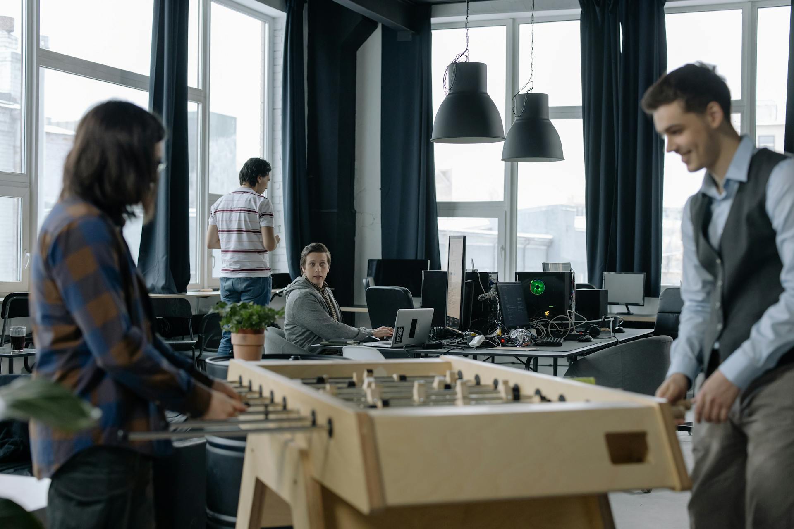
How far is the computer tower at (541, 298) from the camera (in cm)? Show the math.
Opposite edges: (515, 280), (574, 280)
Physical size ≈ 35.7 cm
Size in the image = 574 - 515 = 59 px
Focal length ≈ 780 px
Depth = focal length · physical size / size in the image = 780 · 35.7 / 59 = 472.0 cm
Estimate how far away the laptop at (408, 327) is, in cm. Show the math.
Opposite edges: (389, 346), (433, 308)
Physical size ≈ 29.3 cm
Size in the image = √((433 - 389)² + (346 - 308)²) = 58 px
Depth = focal length · physical size / size in the image = 780 · 29.3 / 58 = 394.0 cm
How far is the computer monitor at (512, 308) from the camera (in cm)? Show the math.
Opposite edges: (508, 281), (517, 328)
Physical size ≈ 27.2 cm
Size in the image = √((517 - 508)² + (328 - 281)²) = 48 px
Depth = focal length · physical size / size in the image = 780 · 27.2 / 48 = 442.0 cm
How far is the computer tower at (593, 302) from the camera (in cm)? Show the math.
Opposite edges: (575, 304), (608, 304)
Physical size ≈ 22.3 cm
Size in the image = 608 - 575 = 33 px
Depth = focal length · physical size / size in the image = 780 · 22.3 / 33 = 527.1 cm
